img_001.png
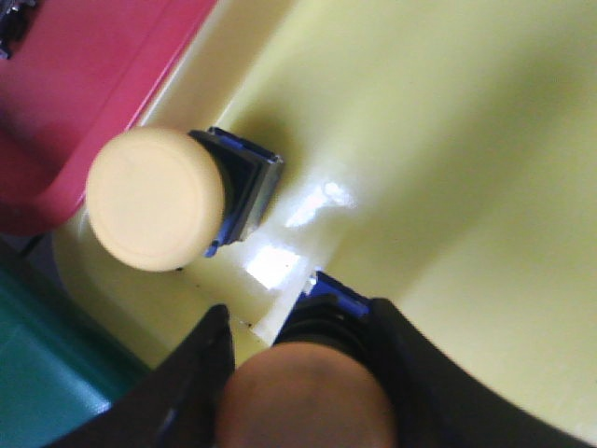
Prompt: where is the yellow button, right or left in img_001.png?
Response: Left.

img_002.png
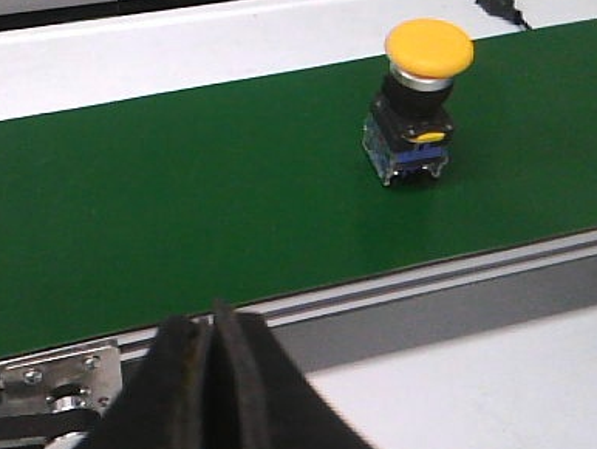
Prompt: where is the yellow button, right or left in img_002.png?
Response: Right.

